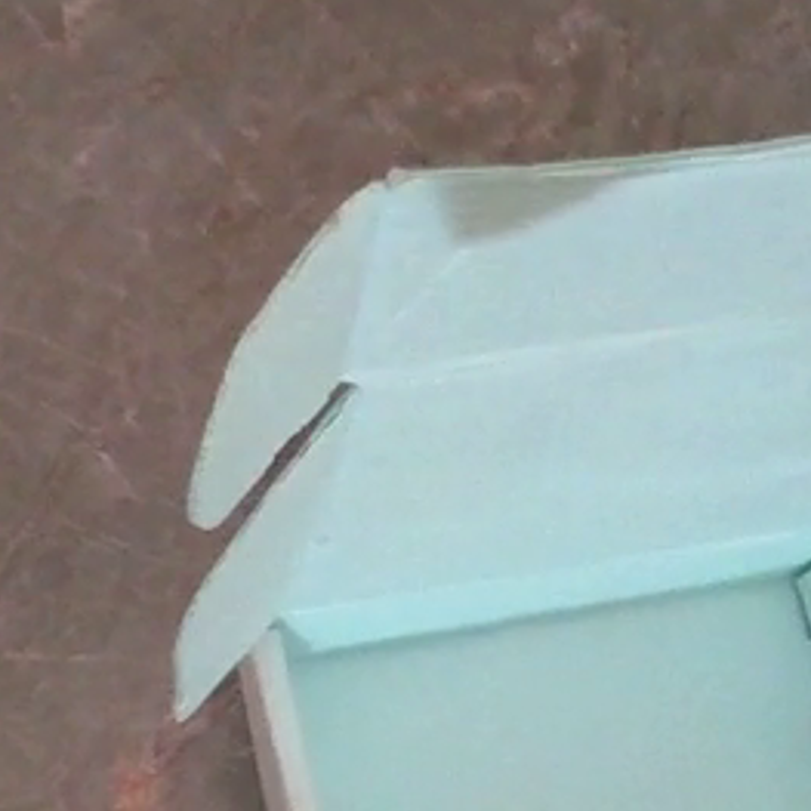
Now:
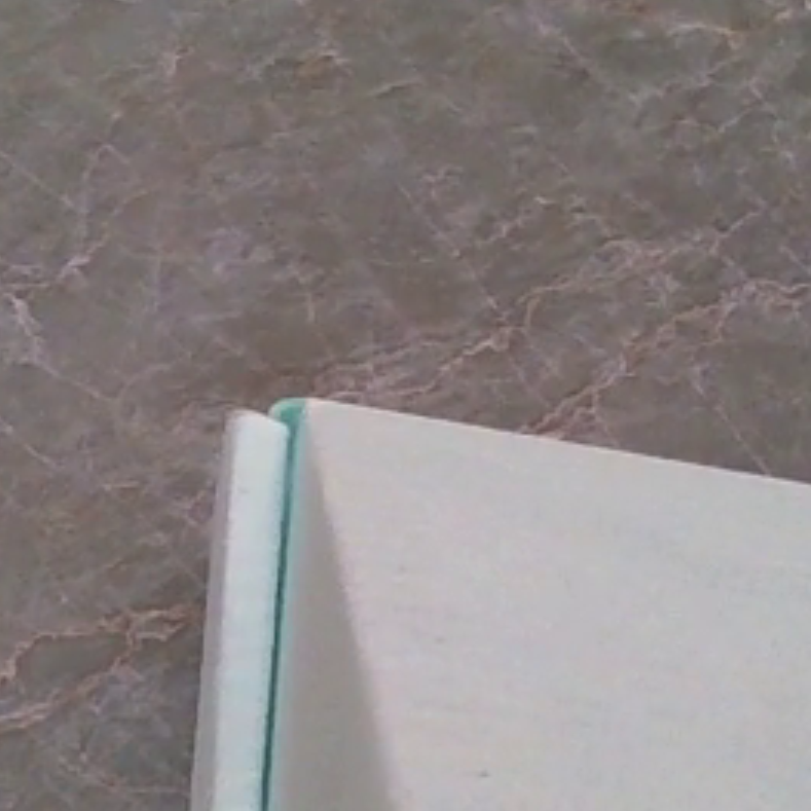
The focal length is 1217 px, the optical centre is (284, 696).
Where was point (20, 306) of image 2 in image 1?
[105, 458]
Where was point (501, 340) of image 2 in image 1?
hidden
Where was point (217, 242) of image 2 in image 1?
[215, 372]
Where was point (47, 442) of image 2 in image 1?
[152, 548]
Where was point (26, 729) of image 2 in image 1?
[197, 735]
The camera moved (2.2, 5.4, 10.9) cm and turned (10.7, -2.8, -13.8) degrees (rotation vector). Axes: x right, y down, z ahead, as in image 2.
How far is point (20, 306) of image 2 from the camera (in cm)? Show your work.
In image 1: (105, 458)
Lens distortion: small
With the camera's turn undone = (105, 458) rotated by (-10.7, 2.8, 13.8) degrees = (201, 659)
Parallax in y = 659 − 306 = 353 px
Pixels from centre = 659 − 696 = -37 px
Depth = (focal length × move down − pixels from centre × move ahead) ÷ parallax = (1217 × 5.4 − (-37) × 10.9) ÷ 353 = (6571.8 − (-403.3)) ÷ 353 = 6975.1 ÷ 353 = 19.8 cm
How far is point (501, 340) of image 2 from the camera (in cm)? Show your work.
In image 1: hidden, so can't triangulate
Estimated depth ≈ 21.2 cm
